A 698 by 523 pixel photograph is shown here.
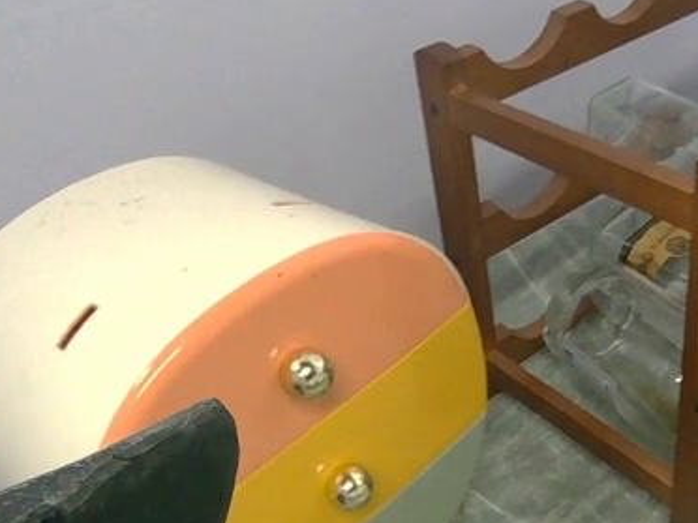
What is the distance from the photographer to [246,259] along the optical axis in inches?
14.00

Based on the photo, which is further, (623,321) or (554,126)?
(623,321)

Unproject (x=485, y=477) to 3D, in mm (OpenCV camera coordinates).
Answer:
(94, 150, 546)

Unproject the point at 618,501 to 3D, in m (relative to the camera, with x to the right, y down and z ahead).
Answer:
(0.176, 0.158, 0.503)

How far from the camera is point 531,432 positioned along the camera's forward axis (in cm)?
56.8

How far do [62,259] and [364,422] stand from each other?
0.16 metres

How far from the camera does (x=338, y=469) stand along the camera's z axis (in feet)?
1.27

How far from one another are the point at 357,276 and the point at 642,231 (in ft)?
1.05

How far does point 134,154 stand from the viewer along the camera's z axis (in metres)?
0.57

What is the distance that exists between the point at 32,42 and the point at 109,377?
10.35 inches

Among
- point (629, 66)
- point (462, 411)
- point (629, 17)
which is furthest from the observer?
point (629, 66)

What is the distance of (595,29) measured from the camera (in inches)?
20.41

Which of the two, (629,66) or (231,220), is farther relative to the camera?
(629,66)

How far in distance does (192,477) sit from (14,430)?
267 millimetres

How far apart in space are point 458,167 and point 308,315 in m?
0.19

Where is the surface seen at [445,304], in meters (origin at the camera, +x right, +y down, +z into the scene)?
(0.050, 0.022, 0.415)

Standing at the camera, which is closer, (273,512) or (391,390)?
(273,512)

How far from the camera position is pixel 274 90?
59.6 cm

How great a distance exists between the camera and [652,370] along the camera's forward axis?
0.56m

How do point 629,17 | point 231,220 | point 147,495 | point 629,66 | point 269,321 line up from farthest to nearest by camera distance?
point 629,66 → point 629,17 → point 231,220 → point 269,321 → point 147,495

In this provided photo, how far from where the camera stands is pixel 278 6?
574 millimetres

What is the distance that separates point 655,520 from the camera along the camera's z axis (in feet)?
1.59

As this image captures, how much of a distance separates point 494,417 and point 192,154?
28.1cm
